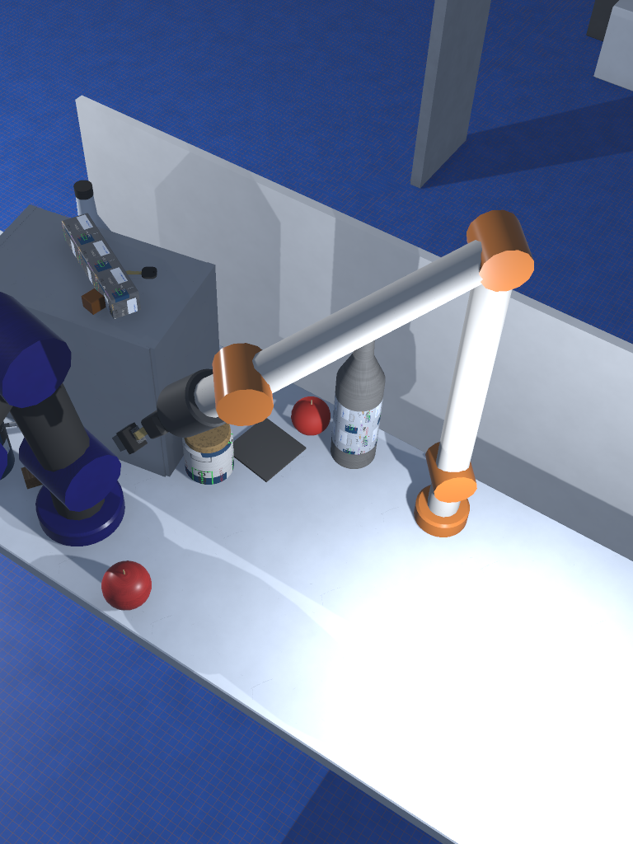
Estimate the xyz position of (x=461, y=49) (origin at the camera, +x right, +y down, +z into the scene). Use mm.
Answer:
(436, -1121, 3128)

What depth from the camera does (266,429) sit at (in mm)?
1765

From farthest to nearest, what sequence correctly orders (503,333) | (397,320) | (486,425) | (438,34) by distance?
(438,34)
(486,425)
(503,333)
(397,320)

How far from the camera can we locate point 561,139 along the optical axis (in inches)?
140.78

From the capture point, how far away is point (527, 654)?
1524 millimetres

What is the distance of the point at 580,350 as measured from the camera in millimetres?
1813

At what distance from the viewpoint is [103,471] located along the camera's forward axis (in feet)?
5.000

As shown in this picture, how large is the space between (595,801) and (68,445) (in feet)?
2.841

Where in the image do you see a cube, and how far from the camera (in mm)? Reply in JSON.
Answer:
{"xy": [93, 301], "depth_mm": 1483}

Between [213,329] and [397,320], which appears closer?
[397,320]

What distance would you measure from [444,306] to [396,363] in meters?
0.225

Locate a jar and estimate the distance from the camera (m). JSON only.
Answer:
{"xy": [209, 455], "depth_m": 1.629}

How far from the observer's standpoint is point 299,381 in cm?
235.4

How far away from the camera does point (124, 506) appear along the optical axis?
5.384 feet

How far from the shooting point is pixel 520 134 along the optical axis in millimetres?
3585

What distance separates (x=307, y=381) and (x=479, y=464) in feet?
1.425

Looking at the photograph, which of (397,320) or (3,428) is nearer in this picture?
(397,320)

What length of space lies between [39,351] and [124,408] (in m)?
0.338

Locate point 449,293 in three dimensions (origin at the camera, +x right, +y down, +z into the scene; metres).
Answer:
(0.155, -0.150, 1.208)
